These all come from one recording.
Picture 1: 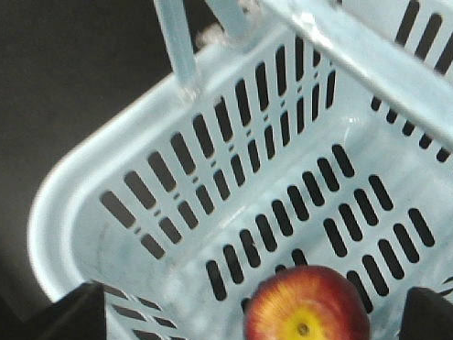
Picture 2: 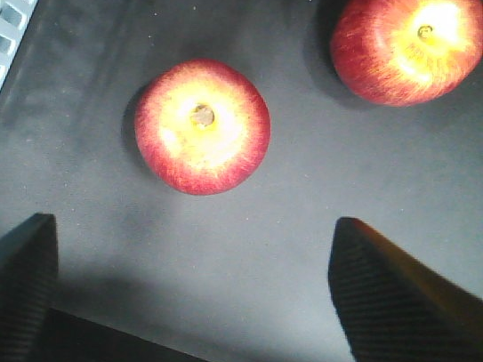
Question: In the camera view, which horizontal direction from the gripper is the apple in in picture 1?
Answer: right

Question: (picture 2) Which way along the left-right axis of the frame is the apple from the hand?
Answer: right

